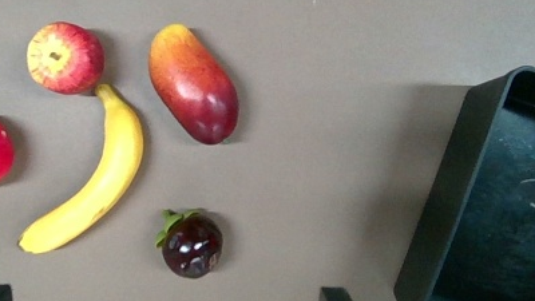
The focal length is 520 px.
relative to the dark round fruit at (191, 245), is the box at (507, 286) left or right in the picture?
Answer:
right
Does the apple at (64, 52) span less than 49 mm in width?
Answer:
no
Where is the box at (507, 286) relative to the banana at (58, 226) in the image, left or right?
Answer:
right
width of the dark round fruit at (191, 245) more than 24 mm?
Answer:
yes
